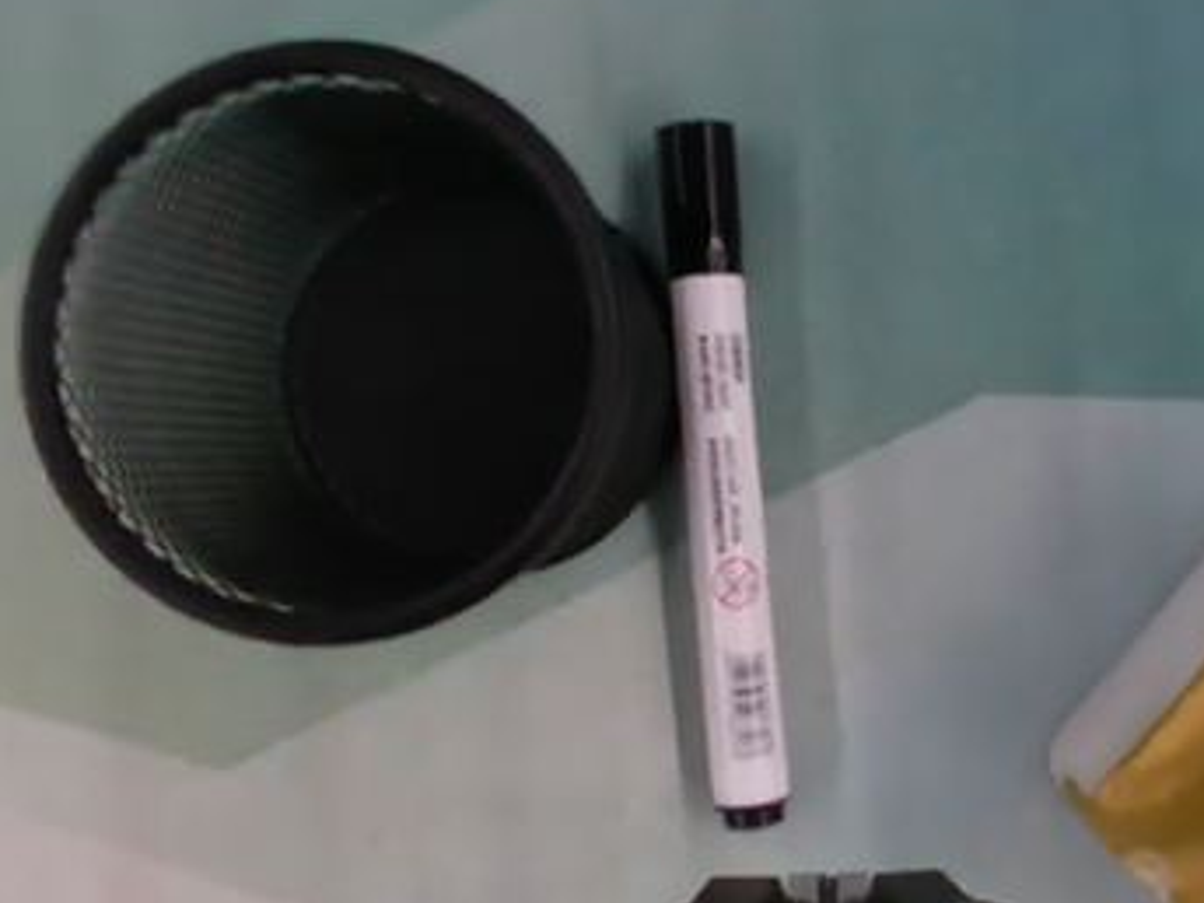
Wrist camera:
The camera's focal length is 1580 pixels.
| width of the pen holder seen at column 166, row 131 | 0.090 meters. |
